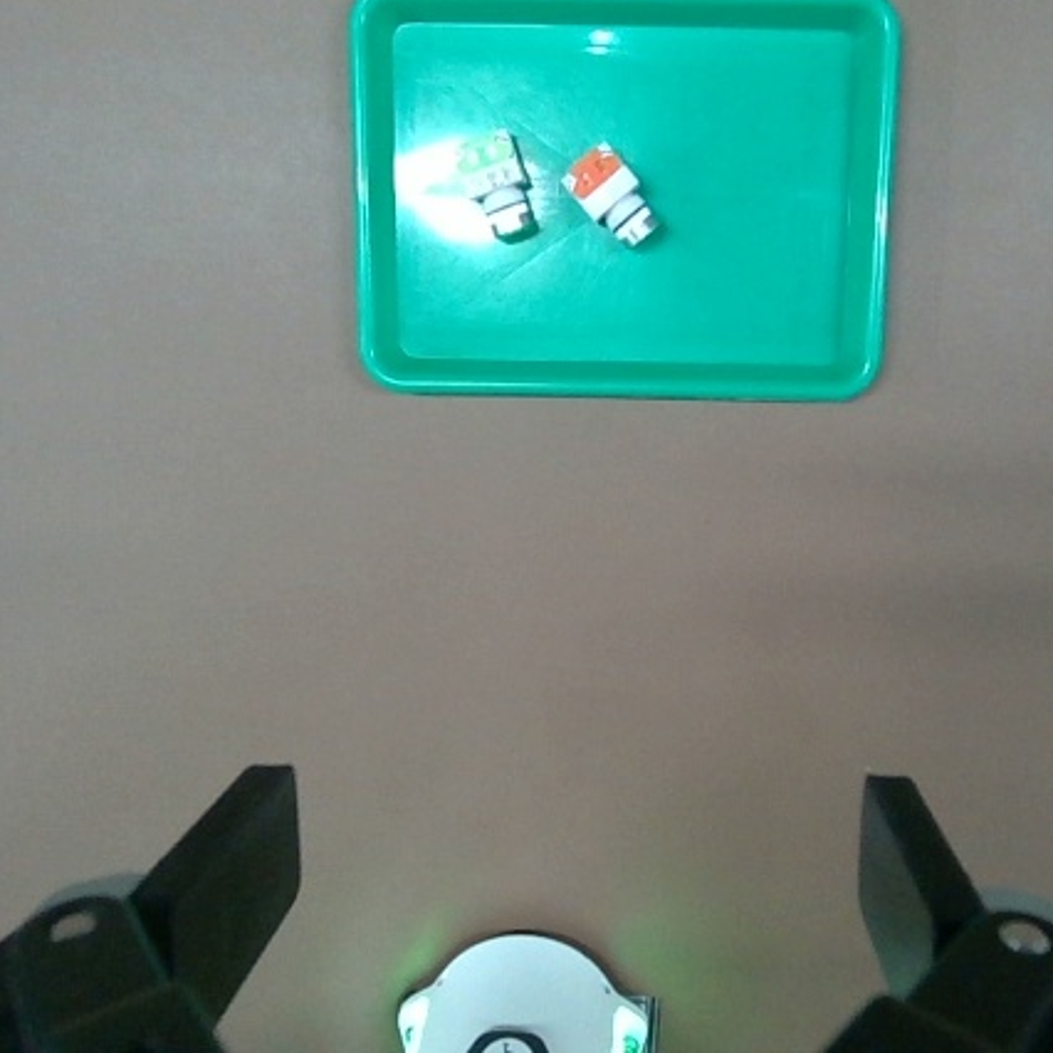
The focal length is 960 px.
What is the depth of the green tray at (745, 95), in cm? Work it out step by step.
Real size ≈ 33.3 cm
Edge pixels: (359, 185), (888, 193)
Size in pixels = √((888 - 359)² + (193 - 185)²) = 529 px
Distance from the camera = focal length · real size / size in pixels = 960 · 33.3 / 529 = 60.4 cm
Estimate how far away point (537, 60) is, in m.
0.605
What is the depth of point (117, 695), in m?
0.685
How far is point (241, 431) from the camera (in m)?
0.649
